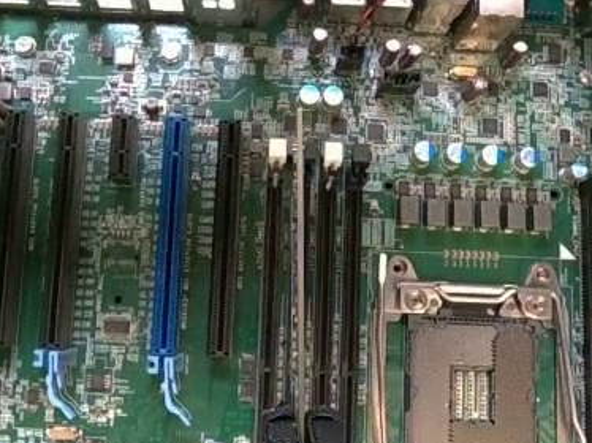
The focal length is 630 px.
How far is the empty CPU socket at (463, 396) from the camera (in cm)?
24.0
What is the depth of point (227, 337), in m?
0.226
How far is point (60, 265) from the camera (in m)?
0.229
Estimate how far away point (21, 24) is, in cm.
24.8
